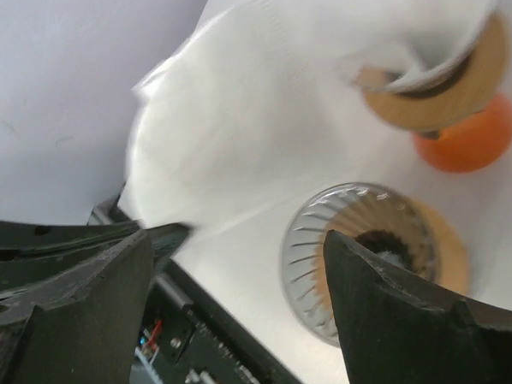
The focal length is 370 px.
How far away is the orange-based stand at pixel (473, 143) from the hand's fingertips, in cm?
27

